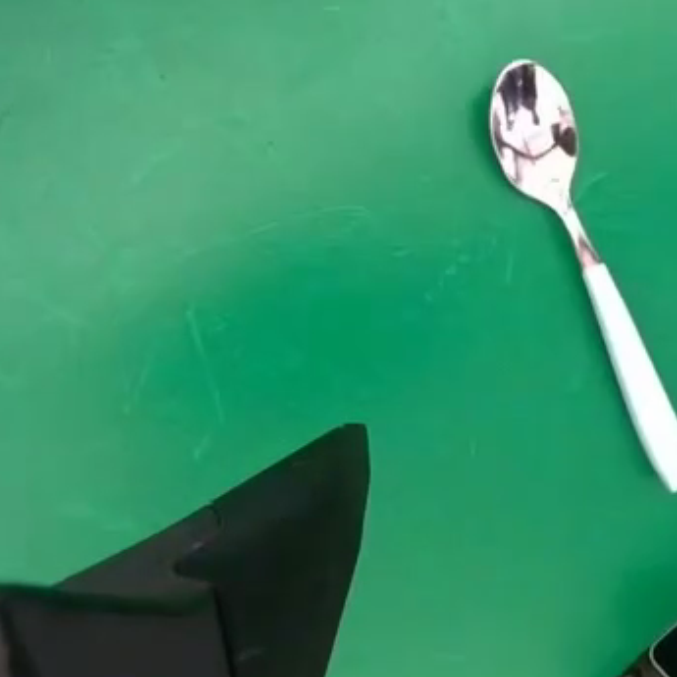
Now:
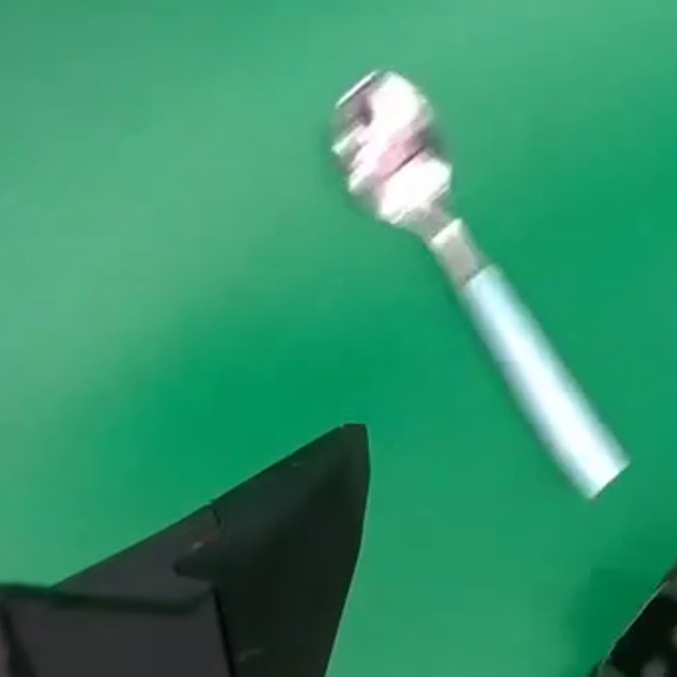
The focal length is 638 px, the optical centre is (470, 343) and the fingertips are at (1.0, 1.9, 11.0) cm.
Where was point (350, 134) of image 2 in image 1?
[498, 116]
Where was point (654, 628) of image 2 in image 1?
out of view
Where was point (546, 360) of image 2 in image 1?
[638, 357]
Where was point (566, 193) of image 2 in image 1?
out of view
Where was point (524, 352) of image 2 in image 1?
[621, 347]
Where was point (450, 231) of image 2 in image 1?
[573, 222]
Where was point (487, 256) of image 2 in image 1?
[599, 253]
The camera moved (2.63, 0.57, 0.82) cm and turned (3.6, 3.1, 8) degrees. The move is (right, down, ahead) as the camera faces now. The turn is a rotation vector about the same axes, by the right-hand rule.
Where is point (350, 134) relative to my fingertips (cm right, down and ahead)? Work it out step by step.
Same point in image 1: (498, 116)
Lens distortion: small
Corrected for the turn = (498, 116) rotated by (-3.6, -3.1, -8) degrees = (435, 161)
Parallax in x = 435 - 350 = 85 px
Pixels from centre = 435 - 470 = -35 px
Depth = (focal length × move right - pixels from centre × move ahead) / parallax = (638 × 2.63 - (-35) × 0.82) / 85 = (1677.94 - (-28.7)) / 85 = 1706.64 / 85 = 20.1 cm
Right of the camera = (x - centre x) × depth / focal length = (350 - 470) × 20.1 / 638 = -3.8 cm
Down from the camera = (y - centre y) × depth / focal length = (134 - 343) × 20.1 / 638 = -6.6 cm
From the fingertips = (right, down, depth) - fingertips = (-3.8, -6.6, 20.1) - (1.0, 1.9, 11.0) = (-4.8, -8.5, 9.1) cm
Between the fingers? no
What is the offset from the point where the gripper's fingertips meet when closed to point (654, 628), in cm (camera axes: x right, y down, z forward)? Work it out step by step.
Same point in image 1: out of view, so can't triangulate
Depth by eye ≈ 23.1 cm
Right of the camera = (x - centre x) × depth / focal length = (654 - 470) × 23.1 / 638 = 6.7 cm
Down from the camera = (y - centre y) × depth / focal length = (628 - 343) × 23.1 / 638 = 10.3 cm
From the fingertips = (right, down, depth) - fingertips = (6.7, 10.3, 23.1) - (1.0, 1.9, 11.0) = (5.7, 8.4, 12.1) cm
Between the fingers? no
